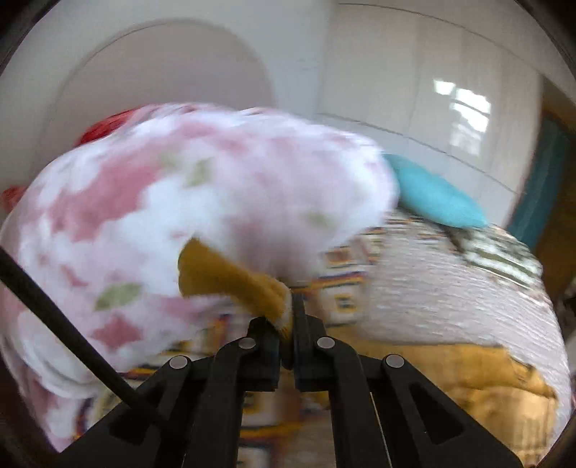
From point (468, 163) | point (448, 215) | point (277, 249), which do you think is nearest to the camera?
point (277, 249)

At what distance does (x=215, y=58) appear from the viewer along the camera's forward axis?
80.1 centimetres

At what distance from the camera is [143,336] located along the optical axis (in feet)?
0.605

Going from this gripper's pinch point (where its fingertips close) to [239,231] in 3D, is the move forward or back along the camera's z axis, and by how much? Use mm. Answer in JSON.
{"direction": "forward", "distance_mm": 124}

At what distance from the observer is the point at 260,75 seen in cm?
112.3

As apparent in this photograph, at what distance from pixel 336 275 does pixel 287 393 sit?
253mm

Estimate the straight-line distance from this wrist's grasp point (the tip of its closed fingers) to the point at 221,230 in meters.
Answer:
0.137

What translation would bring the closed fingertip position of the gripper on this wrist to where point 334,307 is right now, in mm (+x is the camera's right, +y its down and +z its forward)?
(78, 76, 221)

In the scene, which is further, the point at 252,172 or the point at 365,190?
the point at 365,190

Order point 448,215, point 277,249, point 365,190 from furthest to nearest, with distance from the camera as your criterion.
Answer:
point 448,215 > point 365,190 > point 277,249

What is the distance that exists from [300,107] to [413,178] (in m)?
1.529

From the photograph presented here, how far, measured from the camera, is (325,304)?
35.6cm

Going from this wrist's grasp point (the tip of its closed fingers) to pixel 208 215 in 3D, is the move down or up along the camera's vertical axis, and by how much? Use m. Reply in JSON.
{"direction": "up", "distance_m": 0.062}

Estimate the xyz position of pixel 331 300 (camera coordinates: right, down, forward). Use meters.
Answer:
(0.076, 0.100, 0.366)

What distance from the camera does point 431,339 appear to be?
0.298m

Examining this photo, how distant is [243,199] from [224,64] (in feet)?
3.728

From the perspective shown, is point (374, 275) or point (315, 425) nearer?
point (315, 425)

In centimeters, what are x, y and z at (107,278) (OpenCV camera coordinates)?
(-16.3, 3.3, 15.0)

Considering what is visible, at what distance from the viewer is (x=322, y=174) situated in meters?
0.307

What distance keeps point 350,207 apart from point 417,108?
183.0 cm

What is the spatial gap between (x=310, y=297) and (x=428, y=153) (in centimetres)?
193.3

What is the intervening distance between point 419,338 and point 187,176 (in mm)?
413

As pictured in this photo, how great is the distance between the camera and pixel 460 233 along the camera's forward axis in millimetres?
565

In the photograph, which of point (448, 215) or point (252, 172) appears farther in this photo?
point (448, 215)

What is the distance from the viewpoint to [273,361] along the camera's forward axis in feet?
0.231

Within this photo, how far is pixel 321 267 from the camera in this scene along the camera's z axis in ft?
1.442

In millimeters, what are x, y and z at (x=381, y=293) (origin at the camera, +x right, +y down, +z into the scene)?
(178, 98, 387)
